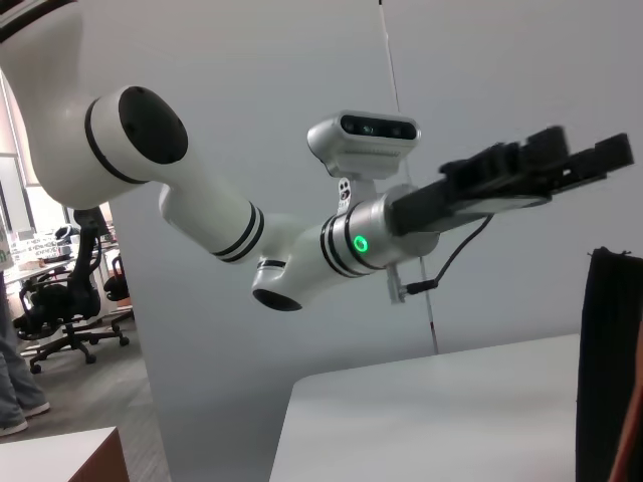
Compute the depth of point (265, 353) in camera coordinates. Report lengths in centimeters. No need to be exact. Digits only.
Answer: 81
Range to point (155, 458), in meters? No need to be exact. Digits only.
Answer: 2.20
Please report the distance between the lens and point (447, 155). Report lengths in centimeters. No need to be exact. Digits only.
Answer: 76
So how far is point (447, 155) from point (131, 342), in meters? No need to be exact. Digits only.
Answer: 3.60
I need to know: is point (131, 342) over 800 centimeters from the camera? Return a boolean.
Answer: False
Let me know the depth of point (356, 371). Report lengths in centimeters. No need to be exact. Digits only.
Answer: 79
